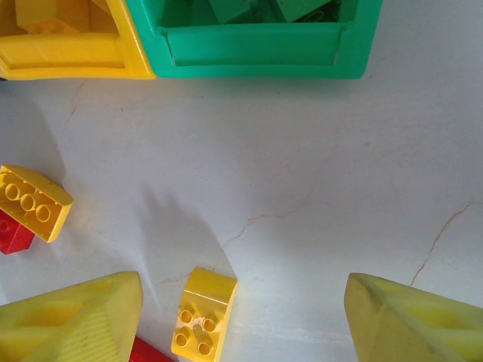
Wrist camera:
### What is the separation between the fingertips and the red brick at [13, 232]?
Around 215 mm to the red brick at [13, 232].

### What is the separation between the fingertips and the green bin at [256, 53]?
Around 118 mm to the green bin at [256, 53].

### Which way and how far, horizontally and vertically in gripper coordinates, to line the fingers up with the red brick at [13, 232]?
You'd move 174 mm to the left and 63 mm down.

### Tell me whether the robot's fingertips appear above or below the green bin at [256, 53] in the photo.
The robot's fingertips appear below the green bin at [256, 53] in the photo.

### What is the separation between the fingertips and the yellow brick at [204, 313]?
Around 110 mm to the yellow brick at [204, 313].

